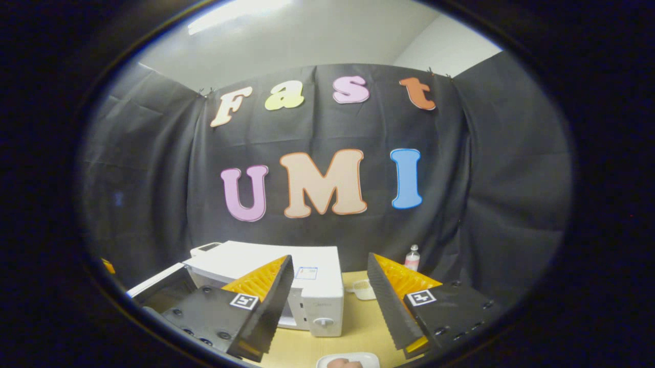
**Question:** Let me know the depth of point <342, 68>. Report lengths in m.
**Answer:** About 0.717 m.

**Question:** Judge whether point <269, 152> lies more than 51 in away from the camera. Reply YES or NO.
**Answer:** NO.

